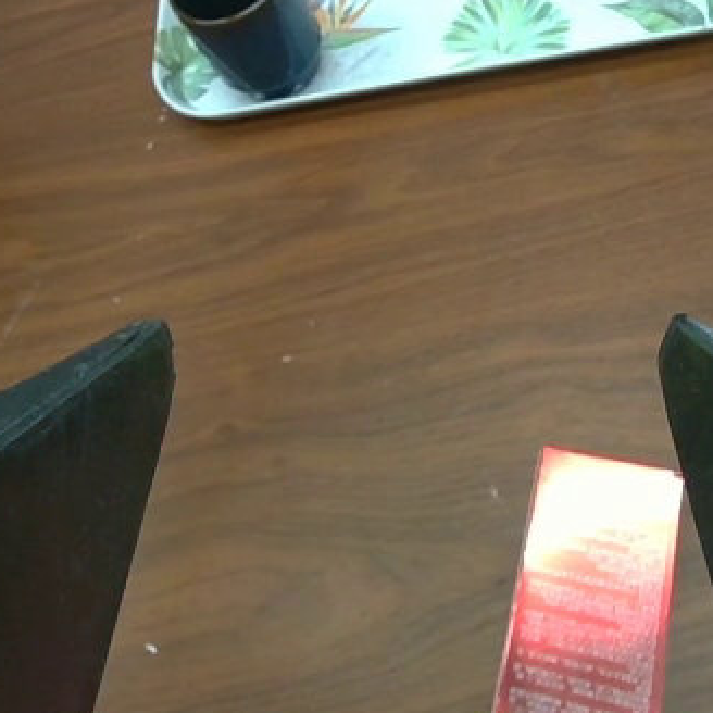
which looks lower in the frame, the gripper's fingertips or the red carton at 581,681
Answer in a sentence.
The red carton at 581,681 is lower in the frame.
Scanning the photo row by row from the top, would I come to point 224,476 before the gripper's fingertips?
No.
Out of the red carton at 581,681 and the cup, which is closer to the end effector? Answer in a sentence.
Measured against the red carton at 581,681 and the cup, the gripper tips sit closer to the red carton.
